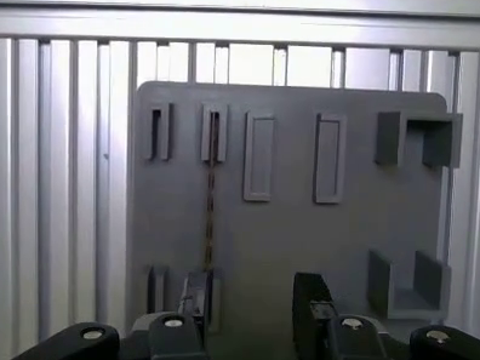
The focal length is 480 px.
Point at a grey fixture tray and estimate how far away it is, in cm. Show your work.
Position in the image: (327, 190)
Opposite edges: (129, 237), (436, 249)
Apparent size = sqrt((436 - 129)^2 + (249 - 237)^2) = 307 px
True size ≈ 20.8 cm
Distance = focal length * true size / apparent size = 480 * 20.8 / 307 = 32.5 cm
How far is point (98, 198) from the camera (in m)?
0.329
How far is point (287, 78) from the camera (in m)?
0.322
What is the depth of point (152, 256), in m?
0.322
